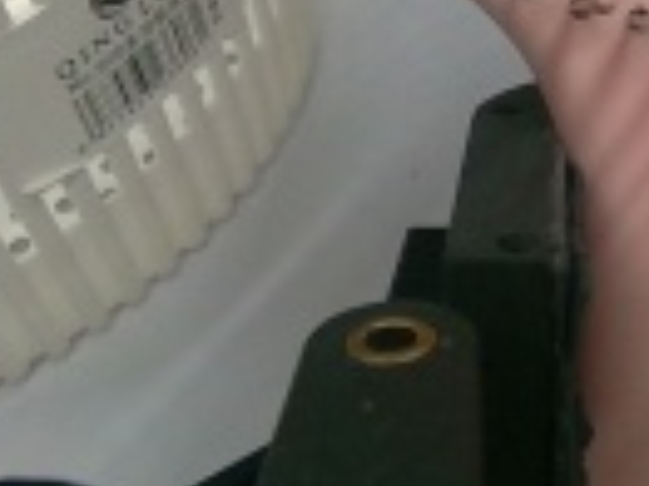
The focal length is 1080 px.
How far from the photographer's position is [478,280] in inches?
3.00

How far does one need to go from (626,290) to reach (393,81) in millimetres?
172

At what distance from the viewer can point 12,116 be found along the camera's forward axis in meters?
0.171

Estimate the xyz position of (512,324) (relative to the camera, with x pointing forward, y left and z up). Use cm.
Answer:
(7.7, -1.3, -0.6)

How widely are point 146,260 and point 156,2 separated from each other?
55 millimetres

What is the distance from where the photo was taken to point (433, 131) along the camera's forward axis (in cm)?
23.9

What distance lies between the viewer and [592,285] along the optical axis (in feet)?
0.283

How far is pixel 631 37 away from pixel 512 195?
0.015 metres

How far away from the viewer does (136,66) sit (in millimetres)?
182

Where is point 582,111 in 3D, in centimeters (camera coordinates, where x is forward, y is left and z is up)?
(8.2, -2.0, 1.0)

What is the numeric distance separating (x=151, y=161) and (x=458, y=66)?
84 mm

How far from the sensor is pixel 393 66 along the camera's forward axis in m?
0.254

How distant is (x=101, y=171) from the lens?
0.192 meters

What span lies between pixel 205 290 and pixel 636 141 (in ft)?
0.498

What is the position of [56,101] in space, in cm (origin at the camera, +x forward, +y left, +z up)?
(17.4, 3.9, 2.2)

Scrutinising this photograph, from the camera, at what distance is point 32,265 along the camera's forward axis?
0.194 meters

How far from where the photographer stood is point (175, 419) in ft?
0.683
